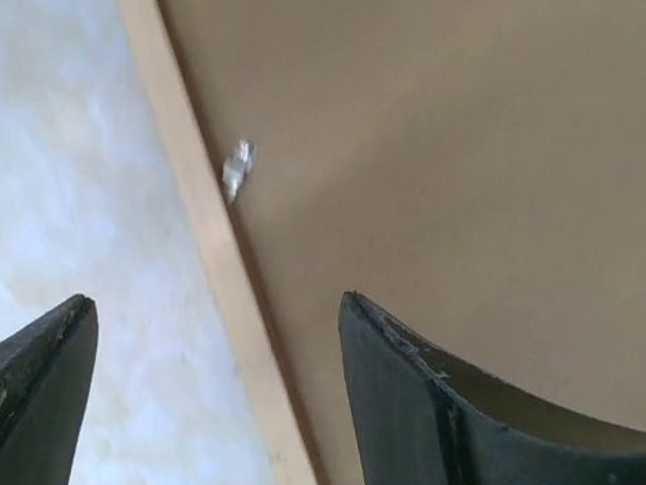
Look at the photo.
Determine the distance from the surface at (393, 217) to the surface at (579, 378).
Approx. 3 inches
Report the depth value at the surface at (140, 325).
Approx. 9 inches
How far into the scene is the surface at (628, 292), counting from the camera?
Approx. 8 inches
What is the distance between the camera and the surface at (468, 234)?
Approx. 9 inches
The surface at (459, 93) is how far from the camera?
Approx. 8 inches
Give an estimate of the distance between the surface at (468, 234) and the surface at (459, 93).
Approx. 2 inches
